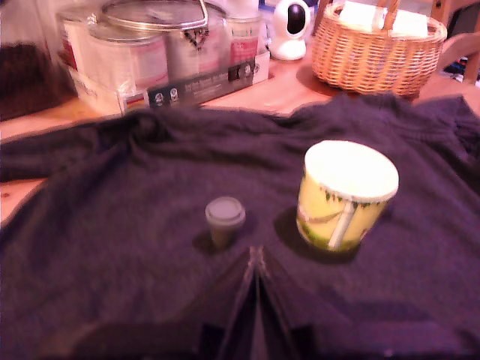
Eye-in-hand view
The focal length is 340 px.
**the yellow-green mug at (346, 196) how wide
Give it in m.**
0.076

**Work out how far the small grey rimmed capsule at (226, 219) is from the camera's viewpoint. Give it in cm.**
29.9

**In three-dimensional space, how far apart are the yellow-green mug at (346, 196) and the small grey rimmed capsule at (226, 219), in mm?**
105

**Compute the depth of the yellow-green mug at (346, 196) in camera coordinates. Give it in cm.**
27.9

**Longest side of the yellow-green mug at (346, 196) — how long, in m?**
0.110

